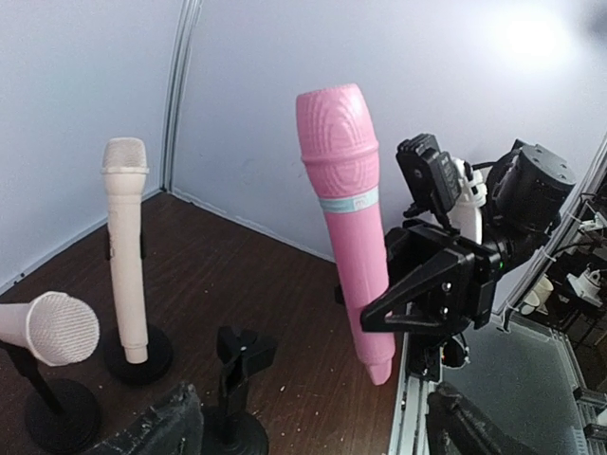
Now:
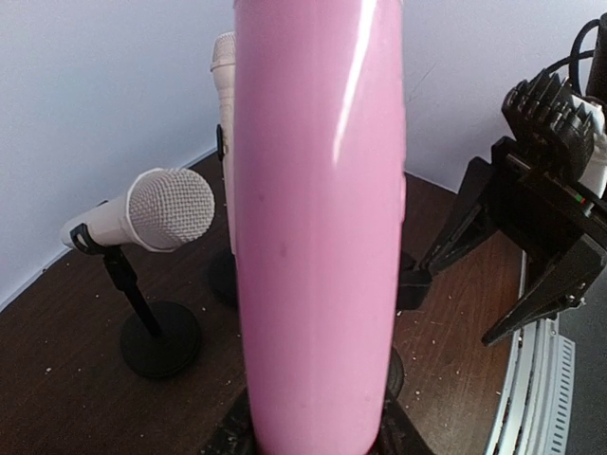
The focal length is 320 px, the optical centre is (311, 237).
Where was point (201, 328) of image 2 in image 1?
[99, 405]
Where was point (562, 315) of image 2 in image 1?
[446, 375]
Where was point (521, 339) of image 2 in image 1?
[404, 403]
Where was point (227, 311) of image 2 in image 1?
[122, 389]
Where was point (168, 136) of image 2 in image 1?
[67, 203]
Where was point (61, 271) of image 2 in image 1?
out of view
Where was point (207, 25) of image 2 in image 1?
[113, 91]
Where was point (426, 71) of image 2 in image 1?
hidden
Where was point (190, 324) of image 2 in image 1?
[88, 402]
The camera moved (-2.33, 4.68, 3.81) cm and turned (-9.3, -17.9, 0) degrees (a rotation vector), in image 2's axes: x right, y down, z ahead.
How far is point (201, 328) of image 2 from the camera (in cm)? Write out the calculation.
Match in image 1: (99, 405)
Lens distortion: too large to triangulate
Estimated depth ≈ 39.6 cm
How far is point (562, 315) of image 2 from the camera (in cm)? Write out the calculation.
Match in image 1: (446, 375)
Lens distortion: too large to triangulate
Estimated depth ≈ 43.2 cm
